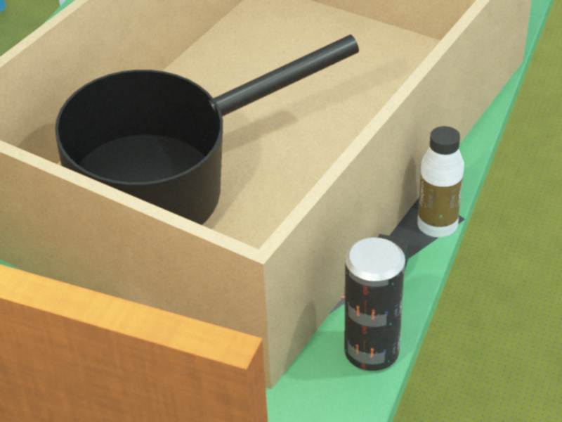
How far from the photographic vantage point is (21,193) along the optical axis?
1080 mm

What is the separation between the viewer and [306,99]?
1369 mm

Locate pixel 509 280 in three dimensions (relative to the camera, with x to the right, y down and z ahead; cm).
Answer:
(44.3, 13.4, 216.1)

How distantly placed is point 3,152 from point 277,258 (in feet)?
0.96

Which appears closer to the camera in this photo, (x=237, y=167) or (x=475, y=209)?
(x=237, y=167)

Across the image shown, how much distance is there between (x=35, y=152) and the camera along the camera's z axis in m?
1.25

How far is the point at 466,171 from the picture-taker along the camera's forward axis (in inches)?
49.89

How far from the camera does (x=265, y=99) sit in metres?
1.37

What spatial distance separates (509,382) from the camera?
1.98 metres

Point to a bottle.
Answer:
(440, 183)

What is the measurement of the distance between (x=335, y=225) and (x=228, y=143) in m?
0.30

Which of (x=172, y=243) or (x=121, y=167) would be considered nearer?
(x=172, y=243)

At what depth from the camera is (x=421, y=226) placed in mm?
1196

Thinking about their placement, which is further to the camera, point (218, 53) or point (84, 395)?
point (218, 53)

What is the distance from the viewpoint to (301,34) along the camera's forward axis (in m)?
1.47

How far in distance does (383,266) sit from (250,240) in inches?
9.78

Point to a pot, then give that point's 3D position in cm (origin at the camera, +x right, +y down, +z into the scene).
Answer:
(166, 130), at (-12.8, -9.0, 124.9)

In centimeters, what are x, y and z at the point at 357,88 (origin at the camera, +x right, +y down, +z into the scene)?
(9.4, -15.2, 138.2)

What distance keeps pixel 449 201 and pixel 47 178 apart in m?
0.41
